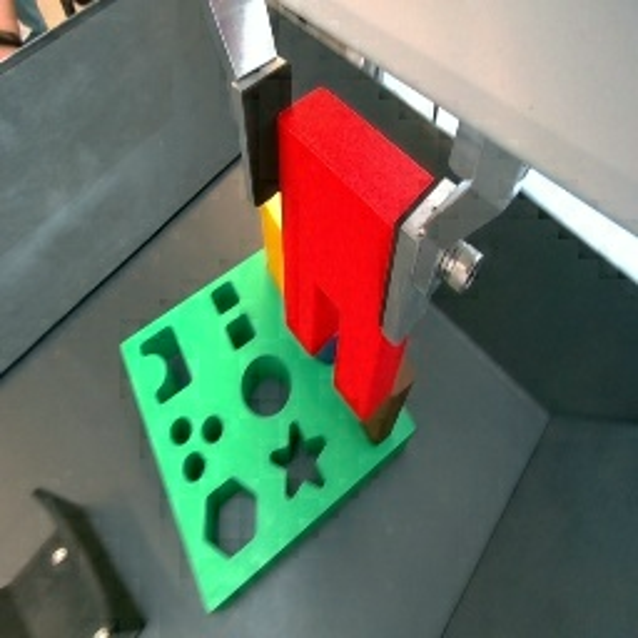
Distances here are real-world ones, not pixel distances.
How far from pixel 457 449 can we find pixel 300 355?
191 mm

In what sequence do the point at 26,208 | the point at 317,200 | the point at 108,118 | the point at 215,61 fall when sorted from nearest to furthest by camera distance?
the point at 317,200, the point at 26,208, the point at 108,118, the point at 215,61

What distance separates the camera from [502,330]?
439mm

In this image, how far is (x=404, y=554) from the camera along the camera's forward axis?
39.0cm

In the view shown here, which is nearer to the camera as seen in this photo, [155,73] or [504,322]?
[504,322]

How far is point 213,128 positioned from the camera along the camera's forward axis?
0.569 metres

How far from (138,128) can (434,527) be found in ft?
1.702

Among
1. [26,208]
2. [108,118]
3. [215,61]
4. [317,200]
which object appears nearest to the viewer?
[317,200]

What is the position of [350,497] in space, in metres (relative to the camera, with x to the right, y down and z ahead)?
(0.040, 0.139, 0.402)

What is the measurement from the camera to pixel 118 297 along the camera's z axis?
0.503 meters

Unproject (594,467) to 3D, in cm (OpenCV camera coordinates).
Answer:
(27.3, 10.8, 37.2)

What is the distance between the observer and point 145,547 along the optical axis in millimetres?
395

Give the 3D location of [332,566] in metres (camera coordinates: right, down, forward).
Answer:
(0.021, 0.186, 0.387)

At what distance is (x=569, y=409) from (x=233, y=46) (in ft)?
1.460

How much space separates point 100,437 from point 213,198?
28.1cm

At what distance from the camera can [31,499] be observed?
41.2 centimetres

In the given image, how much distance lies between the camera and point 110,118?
503mm

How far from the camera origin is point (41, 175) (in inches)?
18.45

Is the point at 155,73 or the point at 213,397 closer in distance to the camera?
the point at 213,397

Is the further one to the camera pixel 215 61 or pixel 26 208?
pixel 215 61

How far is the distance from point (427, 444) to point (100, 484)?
1.175ft

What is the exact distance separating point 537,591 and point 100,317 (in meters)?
0.523

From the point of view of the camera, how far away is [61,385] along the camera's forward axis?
460 millimetres
